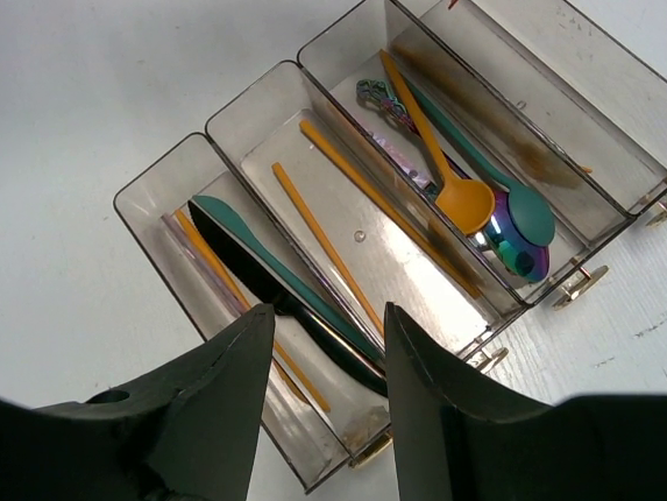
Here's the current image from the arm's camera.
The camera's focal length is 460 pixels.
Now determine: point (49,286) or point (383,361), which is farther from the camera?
point (49,286)
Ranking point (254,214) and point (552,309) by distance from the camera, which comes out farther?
point (254,214)
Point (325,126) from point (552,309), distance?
8.5 in
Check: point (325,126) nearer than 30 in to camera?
yes
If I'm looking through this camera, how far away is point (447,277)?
12.6 in
